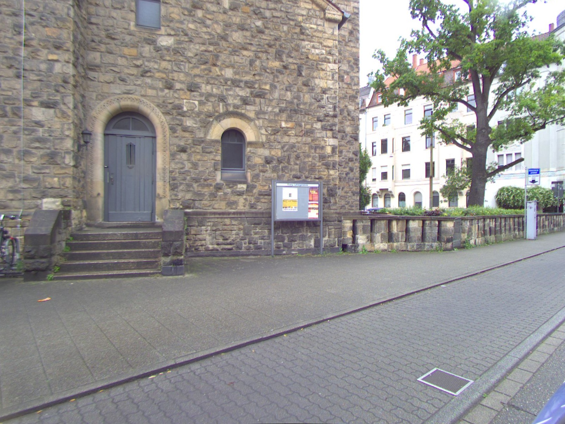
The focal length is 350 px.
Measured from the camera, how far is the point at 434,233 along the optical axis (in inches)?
434

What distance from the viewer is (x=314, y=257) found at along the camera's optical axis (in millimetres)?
9388

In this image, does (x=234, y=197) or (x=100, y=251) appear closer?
(x=100, y=251)

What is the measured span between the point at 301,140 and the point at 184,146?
3202mm

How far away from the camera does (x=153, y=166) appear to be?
30.3 feet

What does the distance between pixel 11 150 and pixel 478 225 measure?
1387 centimetres

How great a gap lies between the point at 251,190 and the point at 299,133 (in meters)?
2.09

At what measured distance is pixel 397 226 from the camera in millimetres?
10728

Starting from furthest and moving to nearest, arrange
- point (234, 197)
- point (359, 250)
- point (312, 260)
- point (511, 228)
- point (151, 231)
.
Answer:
point (511, 228) → point (359, 250) → point (234, 197) → point (312, 260) → point (151, 231)

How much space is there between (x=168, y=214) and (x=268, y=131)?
3.84m

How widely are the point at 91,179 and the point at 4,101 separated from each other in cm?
220

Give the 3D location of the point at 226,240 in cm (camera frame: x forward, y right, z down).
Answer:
(933, -148, 72)

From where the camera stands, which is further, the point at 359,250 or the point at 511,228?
the point at 511,228

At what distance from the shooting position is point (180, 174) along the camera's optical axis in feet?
29.9

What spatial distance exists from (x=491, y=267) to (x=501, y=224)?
287 inches

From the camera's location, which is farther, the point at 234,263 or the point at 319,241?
the point at 319,241

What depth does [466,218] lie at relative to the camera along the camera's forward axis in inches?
473

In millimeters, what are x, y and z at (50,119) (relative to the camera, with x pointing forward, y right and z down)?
(7429, -4809, -1849)

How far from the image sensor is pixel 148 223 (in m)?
8.93

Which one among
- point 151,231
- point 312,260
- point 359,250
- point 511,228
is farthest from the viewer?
point 511,228

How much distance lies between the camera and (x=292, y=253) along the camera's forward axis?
9.79 metres

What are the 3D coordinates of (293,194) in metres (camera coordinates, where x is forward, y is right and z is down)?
(9.59, 0.32, -0.47)

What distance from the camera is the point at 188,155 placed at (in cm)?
915
